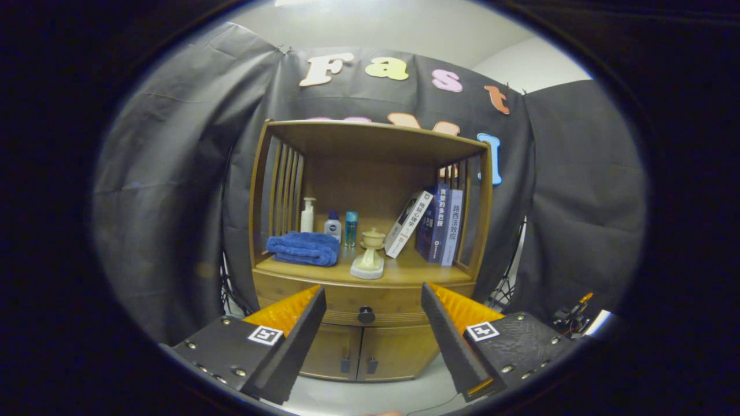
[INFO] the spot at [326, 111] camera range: 75 cm
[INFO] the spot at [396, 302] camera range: 38 cm
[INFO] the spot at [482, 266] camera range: 87 cm
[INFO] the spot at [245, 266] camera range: 70 cm
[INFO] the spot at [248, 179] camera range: 68 cm
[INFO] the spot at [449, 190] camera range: 53 cm
